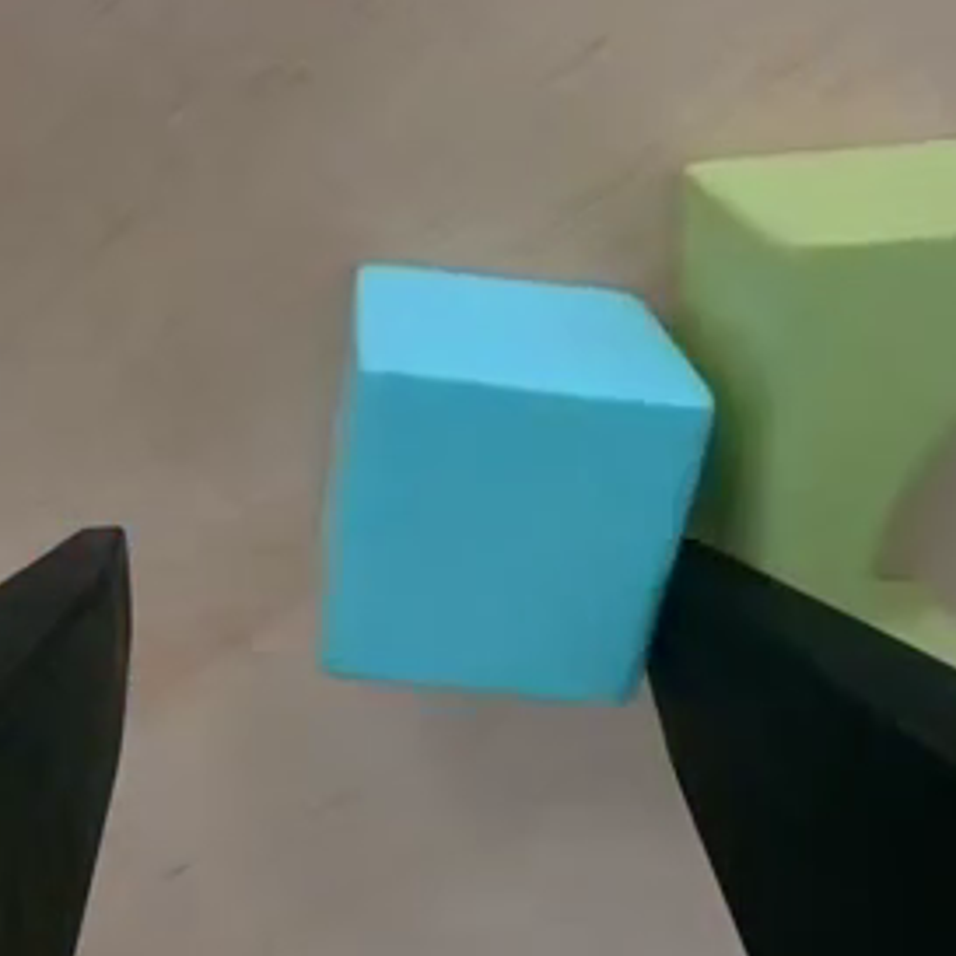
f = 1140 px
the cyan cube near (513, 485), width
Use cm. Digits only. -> 3.0
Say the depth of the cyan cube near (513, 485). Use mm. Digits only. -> 94
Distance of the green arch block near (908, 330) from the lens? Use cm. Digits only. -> 9.2
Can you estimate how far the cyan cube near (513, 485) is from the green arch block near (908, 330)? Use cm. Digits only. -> 3.4
